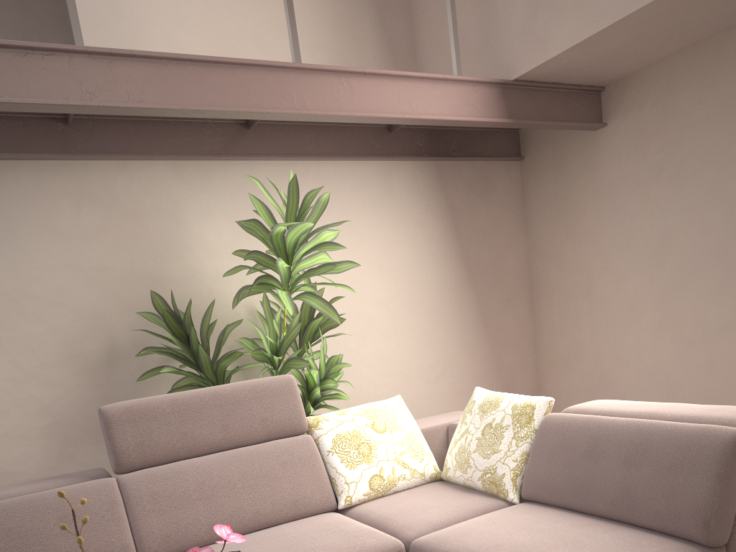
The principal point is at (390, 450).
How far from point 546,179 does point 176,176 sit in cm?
231

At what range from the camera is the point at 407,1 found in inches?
155

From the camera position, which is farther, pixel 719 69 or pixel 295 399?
pixel 719 69

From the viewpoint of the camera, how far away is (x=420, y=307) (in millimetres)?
4087

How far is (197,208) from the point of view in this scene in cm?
334

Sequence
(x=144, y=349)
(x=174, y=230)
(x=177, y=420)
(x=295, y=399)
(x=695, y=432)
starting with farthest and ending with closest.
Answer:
(x=174, y=230) > (x=144, y=349) > (x=295, y=399) > (x=177, y=420) > (x=695, y=432)

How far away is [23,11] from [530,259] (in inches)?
150

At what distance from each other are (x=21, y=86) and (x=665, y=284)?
3152 millimetres

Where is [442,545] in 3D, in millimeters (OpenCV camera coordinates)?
(171, 312, 2124)

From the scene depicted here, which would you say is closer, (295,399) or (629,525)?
(629,525)

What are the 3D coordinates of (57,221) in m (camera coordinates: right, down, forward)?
(-1.55, -1.07, 3.03)

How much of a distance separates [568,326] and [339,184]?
5.67 feet

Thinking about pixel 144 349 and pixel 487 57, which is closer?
pixel 144 349

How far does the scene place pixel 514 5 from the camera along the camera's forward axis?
325 centimetres

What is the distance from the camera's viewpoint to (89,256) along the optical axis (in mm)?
3116

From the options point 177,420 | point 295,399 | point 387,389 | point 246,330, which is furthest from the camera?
point 387,389

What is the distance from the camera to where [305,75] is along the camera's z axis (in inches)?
112

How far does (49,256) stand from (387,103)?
68.1 inches

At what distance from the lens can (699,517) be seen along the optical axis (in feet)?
6.06

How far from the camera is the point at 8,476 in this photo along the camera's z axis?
3.04 m

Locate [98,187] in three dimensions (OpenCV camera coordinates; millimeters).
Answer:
(-1391, -1249, 3104)

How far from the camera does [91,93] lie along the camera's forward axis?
243 centimetres

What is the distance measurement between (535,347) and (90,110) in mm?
3100
